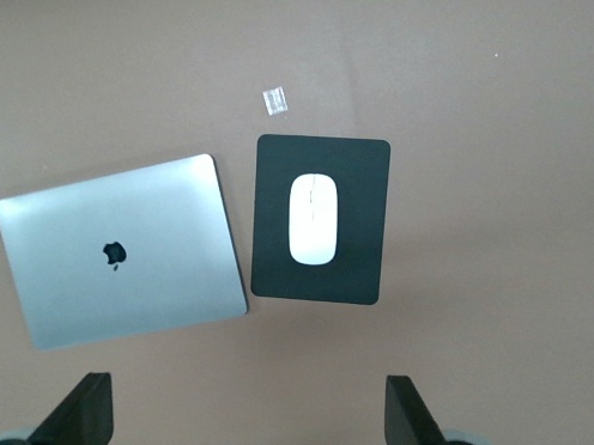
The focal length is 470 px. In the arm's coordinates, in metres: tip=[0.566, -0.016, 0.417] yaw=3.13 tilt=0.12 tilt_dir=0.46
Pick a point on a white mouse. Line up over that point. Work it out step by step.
White mouse: at (311, 219)
Where the gripper would land: (308, 211)
Error right in the picture ≈ 0.005 m
Error up in the picture ≈ -0.010 m
Picture right, in the arm's axes = (cos(yaw), sin(yaw)) = (cos(3.13), sin(3.13)) = (-1.000, 0.012)
Picture up, in the arm's axes = (-sin(yaw), cos(yaw)) = (-0.012, -1.000)
Move = error right * picture right + error up * picture up = 0.005 * (-1.000, 0.012) + (-0.010) * (-0.012, -1.000) = (-0.005, 0.010) m
Goal = tip + move = (0.566, -0.016) + (-0.005, 0.010) = (0.561, -0.006) m
Distance to move = sqrt((-0.005)^2 + 0.010^2) = 0.011 m
Lined up already (within 0.02 m)? 0.011 < 0.02, so yes
